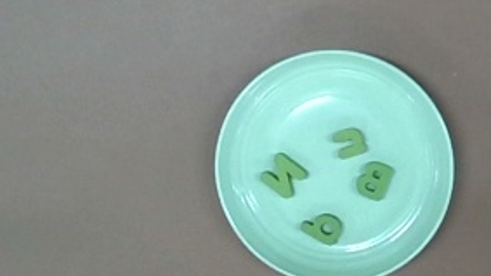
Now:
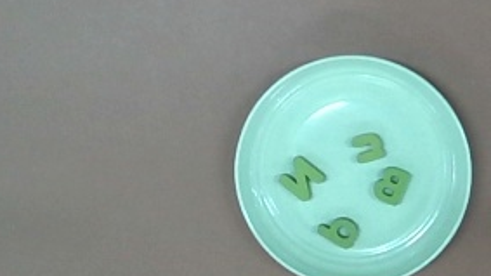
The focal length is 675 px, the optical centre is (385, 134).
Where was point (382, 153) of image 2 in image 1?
[364, 148]
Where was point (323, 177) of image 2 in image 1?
[305, 174]
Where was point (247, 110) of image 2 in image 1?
[226, 108]
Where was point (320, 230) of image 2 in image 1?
[303, 227]
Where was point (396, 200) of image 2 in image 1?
[379, 195]
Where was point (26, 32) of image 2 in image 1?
[3, 34]
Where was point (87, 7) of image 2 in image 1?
[63, 8]
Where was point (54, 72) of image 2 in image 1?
[32, 74]
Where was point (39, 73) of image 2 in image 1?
[17, 76]
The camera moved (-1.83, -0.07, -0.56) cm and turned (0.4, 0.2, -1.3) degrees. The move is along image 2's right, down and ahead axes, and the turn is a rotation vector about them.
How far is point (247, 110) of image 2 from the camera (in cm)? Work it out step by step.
Match in image 1: (226, 108)
Lens distortion: small
With the camera's turn undone = (226, 108) rotated by (-0.4, -0.2, 1.3) degrees = (224, 109)
Parallax in x = 224 - 247 = -23 px
Pixels from centre = 224 - 385 = -161 px
Depth = (focal length * move right - pixels from centre * move ahead) / parallax = (675 * (-1.83) - (-161) * (-0.56)) / (-23) = (-1235.25 - 90.16) / (-23) = -1325.41 / (-23) = 57.6 cm
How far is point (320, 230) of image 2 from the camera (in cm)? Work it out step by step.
Match in image 1: (303, 227)
Lens distortion: small
With the camera's turn undone = (303, 227) rotated by (-0.4, -0.2, 1.3) degrees = (298, 230)
Parallax in x = 298 - 320 = -22 px
Pixels from centre = 298 - 385 = -87 px
Depth = (focal length * move right - pixels from centre * move ahead) / parallax = (675 * (-1.83) - (-87) * (-0.56)) / (-22) = (-1235.25 - 48.72) / (-22) = -1283.97 / (-22) = 58.4 cm
